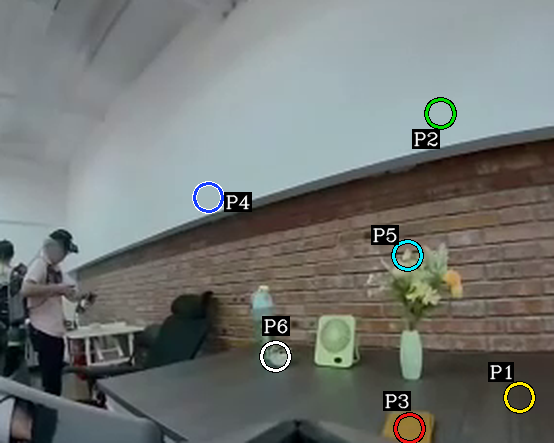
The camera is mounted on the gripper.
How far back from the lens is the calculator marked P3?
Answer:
about 0.360m
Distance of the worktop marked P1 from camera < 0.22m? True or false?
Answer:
false
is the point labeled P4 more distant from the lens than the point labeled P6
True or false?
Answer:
true
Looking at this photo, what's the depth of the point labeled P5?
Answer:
about 0.690m
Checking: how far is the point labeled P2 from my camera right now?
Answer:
about 0.873m
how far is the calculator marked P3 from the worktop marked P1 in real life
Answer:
about 0.286m
